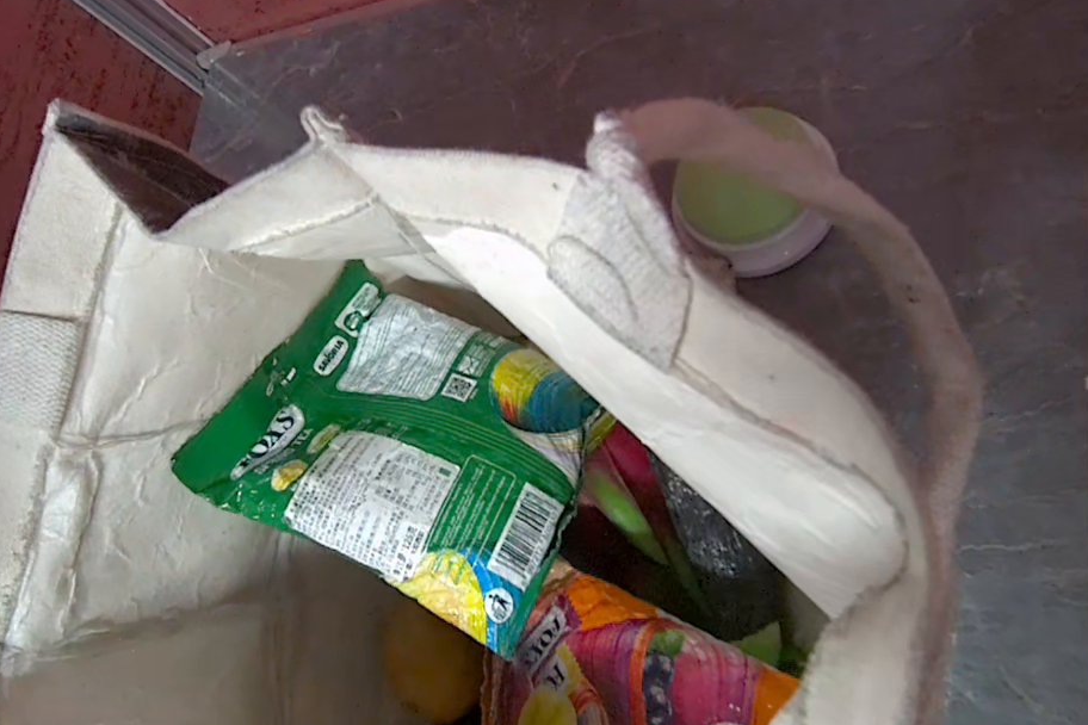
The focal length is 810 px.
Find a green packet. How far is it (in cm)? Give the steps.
Position in the image: (405, 435)
Endpoints: (343, 552), (464, 323)
Apparent size = sqrt((464 - 343)^2 + (552 - 323)^2) = 259 px
Physical size: about 11.0 cm
Distance = focal length * physical size / apparent size = 810 * 11.0 / 259 = 34.4 cm
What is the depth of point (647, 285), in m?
0.172
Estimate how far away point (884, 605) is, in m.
0.144
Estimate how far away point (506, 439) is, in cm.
32.4
